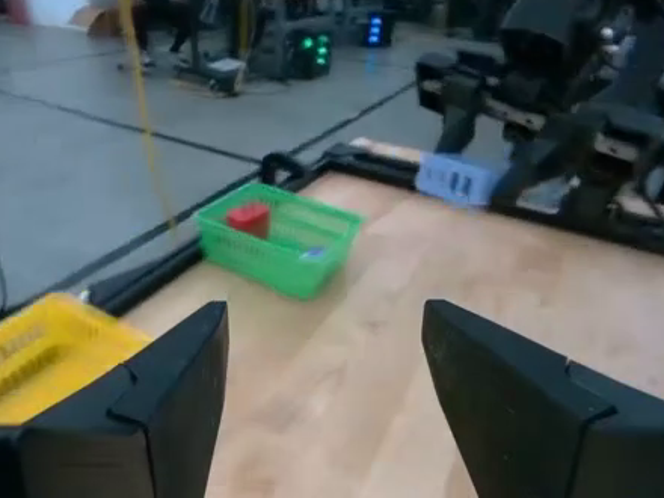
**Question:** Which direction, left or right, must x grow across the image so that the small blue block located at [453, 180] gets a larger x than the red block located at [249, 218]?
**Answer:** right

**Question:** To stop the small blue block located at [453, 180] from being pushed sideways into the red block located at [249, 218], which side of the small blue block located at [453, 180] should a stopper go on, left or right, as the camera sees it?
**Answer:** left

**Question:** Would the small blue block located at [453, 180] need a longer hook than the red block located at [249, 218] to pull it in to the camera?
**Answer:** no

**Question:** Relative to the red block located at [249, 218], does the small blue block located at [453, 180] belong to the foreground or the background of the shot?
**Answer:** the foreground

